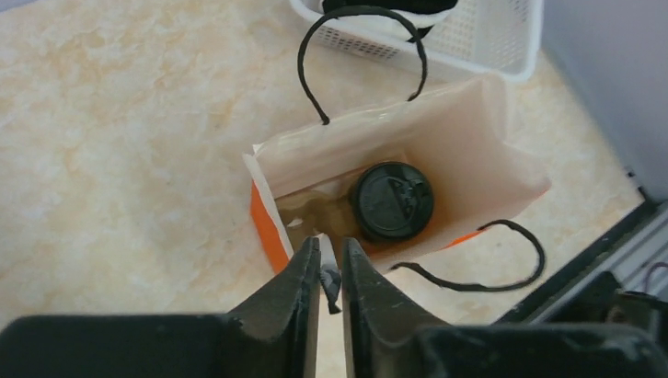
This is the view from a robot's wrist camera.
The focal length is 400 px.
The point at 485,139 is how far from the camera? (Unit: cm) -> 36.3 centimeters.
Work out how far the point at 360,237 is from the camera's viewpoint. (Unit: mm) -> 496 millimeters.
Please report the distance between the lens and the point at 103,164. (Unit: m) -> 0.501 meters.
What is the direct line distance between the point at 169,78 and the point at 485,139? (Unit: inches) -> 16.5 inches.
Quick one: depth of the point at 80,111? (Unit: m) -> 0.508 meters.
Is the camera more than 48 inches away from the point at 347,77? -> No.
